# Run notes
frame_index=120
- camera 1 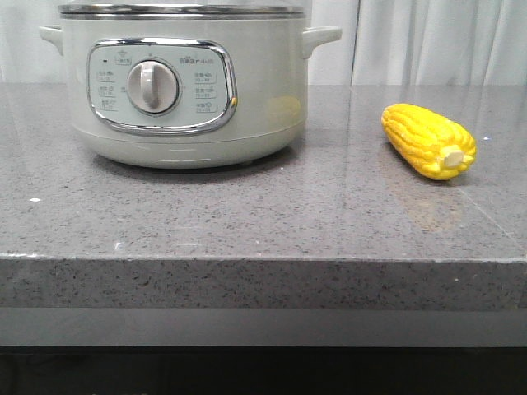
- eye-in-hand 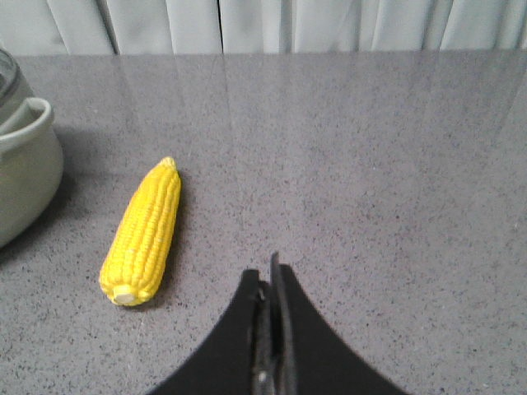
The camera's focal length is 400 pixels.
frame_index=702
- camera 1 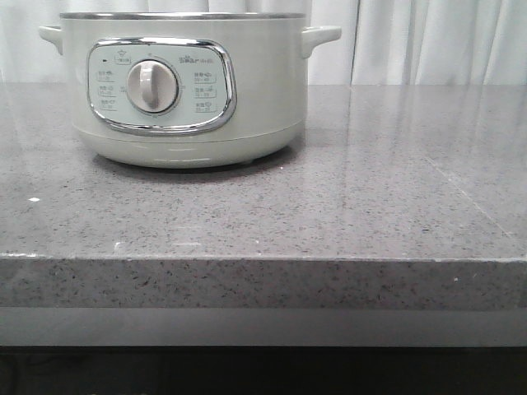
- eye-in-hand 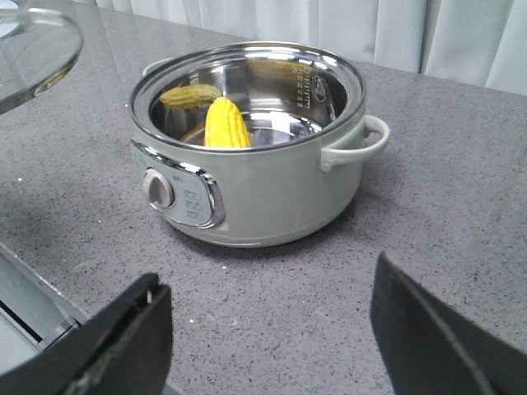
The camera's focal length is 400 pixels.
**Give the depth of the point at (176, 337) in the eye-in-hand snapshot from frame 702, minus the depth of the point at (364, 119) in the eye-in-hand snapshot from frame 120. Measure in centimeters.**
-21.2 centimetres

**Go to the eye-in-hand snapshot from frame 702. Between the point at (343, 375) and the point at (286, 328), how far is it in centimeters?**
5.9 centimetres

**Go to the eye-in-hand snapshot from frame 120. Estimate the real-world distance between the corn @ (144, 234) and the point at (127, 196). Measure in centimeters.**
12.0 centimetres

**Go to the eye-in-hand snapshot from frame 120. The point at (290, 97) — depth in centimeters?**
61.4 centimetres

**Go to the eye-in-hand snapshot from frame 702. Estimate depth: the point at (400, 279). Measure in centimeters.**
10.1 centimetres

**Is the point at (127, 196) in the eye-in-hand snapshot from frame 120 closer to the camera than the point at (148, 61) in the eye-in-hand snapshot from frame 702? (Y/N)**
Y

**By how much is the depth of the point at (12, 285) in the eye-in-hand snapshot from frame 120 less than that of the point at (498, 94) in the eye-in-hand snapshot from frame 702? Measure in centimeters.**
26.3 centimetres

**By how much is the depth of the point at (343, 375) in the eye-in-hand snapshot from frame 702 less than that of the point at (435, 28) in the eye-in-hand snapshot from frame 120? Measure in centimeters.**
38.0 centimetres

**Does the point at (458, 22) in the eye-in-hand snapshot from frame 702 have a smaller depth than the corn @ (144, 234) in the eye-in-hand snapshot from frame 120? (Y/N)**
N

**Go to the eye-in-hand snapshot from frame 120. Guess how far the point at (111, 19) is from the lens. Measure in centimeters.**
70.8 centimetres

